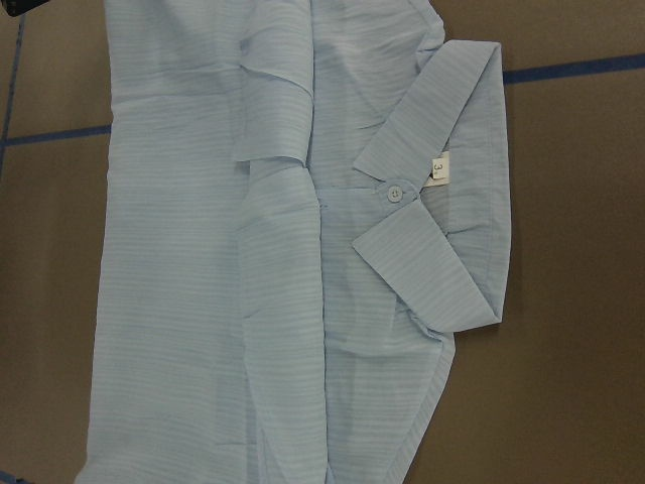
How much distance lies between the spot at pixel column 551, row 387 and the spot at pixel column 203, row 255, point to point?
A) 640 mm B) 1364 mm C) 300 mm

C

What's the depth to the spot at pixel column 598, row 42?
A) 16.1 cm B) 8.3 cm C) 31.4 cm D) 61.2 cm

C

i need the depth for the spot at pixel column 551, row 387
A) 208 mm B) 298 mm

B

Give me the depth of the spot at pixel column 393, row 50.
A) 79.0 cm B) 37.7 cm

B

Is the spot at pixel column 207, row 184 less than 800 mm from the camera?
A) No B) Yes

B

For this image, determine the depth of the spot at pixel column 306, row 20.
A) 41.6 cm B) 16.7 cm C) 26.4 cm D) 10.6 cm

A

